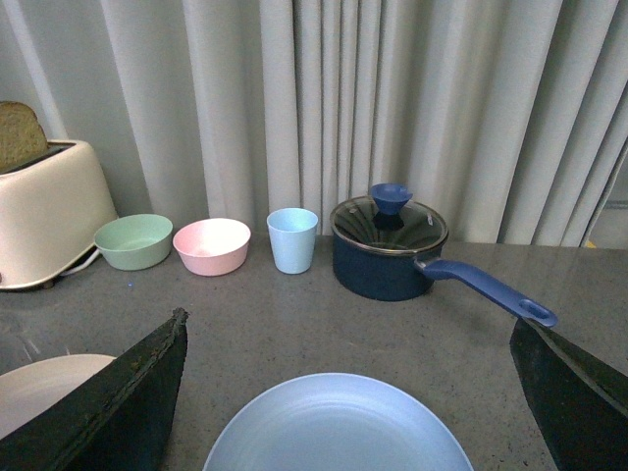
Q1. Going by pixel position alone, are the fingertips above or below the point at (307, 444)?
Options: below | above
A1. above

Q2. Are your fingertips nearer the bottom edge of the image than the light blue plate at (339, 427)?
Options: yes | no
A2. no

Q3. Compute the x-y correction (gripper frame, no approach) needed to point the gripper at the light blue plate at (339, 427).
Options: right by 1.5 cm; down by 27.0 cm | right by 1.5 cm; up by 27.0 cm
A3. right by 1.5 cm; down by 27.0 cm

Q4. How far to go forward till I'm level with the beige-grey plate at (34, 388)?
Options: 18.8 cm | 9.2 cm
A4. 18.8 cm

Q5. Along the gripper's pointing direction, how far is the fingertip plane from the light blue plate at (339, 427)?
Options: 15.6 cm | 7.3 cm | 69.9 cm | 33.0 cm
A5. 15.6 cm

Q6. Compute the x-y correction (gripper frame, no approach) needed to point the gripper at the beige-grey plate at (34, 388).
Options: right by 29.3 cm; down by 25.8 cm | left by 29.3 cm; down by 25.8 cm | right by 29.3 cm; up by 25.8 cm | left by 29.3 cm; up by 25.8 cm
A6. left by 29.3 cm; down by 25.8 cm

